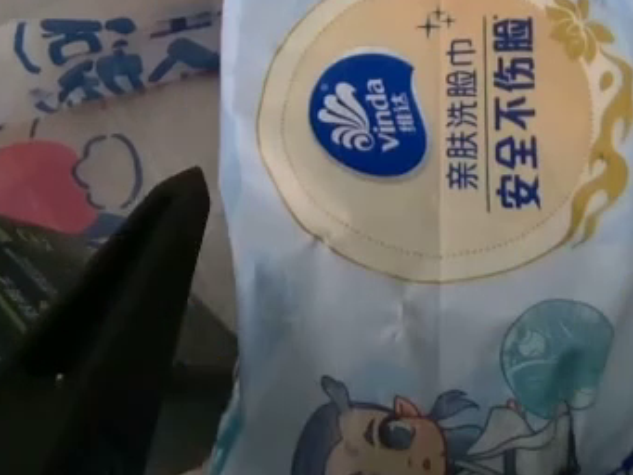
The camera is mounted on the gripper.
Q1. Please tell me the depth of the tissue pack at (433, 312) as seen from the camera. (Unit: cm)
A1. About 8.8 centimetres from the camera.

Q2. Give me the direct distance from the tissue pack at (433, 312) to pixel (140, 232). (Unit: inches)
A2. Around 1.8 inches.

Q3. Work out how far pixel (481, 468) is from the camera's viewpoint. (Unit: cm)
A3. 8.6 centimetres, roughly.

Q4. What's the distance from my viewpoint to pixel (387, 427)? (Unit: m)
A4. Close to 0.089 metres.

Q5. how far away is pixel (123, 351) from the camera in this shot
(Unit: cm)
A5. 8.2 centimetres, roughly.

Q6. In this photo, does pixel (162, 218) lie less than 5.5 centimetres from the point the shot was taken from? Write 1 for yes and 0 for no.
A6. 0

